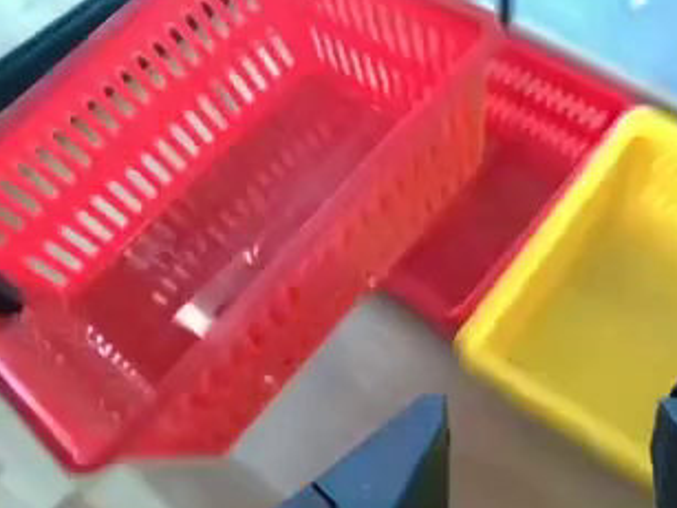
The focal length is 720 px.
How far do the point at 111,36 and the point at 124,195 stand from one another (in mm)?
58

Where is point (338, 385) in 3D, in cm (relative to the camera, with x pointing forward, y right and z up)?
(42.0, 0.2, -7.6)

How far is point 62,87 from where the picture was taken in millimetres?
261

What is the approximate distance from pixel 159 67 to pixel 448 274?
195mm

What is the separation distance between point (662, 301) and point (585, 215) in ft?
0.241

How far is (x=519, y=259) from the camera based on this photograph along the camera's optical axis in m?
0.313

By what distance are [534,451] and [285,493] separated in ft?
0.448

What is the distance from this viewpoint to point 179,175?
30.5 cm

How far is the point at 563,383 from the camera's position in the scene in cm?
35.2

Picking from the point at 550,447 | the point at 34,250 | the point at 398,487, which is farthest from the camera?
the point at 550,447

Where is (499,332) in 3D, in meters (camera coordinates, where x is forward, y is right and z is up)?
(0.313, 0.072, -0.035)

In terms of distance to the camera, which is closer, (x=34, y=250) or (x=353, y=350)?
(x=34, y=250)

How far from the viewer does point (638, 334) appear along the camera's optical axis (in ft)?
1.176

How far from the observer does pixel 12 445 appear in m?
0.447

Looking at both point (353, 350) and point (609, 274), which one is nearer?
point (609, 274)

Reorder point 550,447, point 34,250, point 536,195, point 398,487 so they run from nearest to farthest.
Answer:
point 398,487
point 34,250
point 550,447
point 536,195

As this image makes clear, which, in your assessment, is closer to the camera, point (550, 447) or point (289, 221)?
point (289, 221)

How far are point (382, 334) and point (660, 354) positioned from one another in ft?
0.532

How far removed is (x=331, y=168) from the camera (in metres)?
0.301

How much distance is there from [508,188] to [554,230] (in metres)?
0.112

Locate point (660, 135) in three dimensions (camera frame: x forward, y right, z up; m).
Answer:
(0.334, 0.158, 0.059)

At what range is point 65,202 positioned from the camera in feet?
0.916

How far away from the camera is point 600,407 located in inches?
13.45
